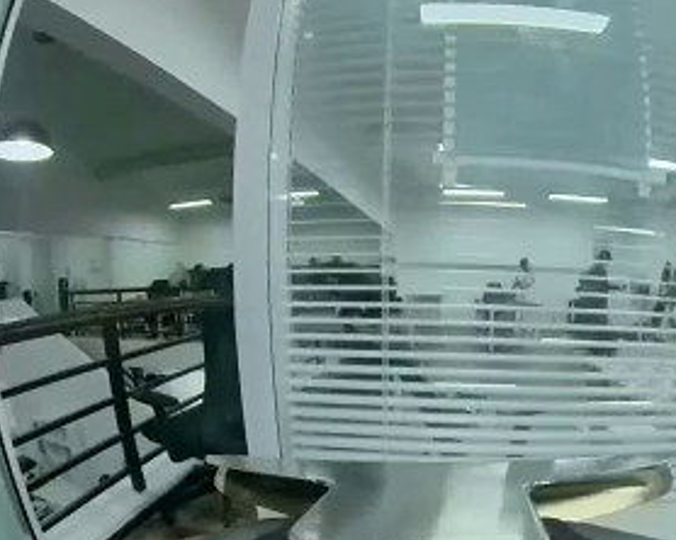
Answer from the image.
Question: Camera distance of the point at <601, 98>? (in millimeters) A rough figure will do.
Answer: Roughly 425 mm.

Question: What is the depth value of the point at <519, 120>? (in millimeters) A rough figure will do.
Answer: Roughly 463 mm.

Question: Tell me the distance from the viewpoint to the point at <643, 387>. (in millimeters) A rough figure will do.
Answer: Roughly 393 mm.

